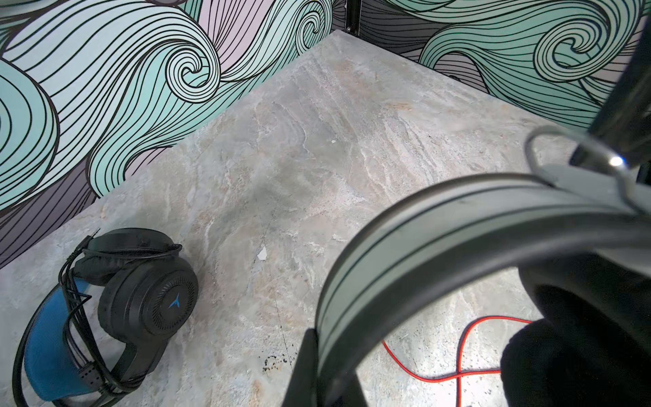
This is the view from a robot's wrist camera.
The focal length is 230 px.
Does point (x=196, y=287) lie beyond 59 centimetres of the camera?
nope
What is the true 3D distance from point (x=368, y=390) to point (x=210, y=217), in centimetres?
33.7 centimetres
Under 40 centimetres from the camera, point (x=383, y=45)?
nope
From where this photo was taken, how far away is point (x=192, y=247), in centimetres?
37.4 centimetres
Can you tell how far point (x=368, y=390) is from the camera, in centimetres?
27.8 centimetres
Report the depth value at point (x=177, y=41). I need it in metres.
0.411 metres
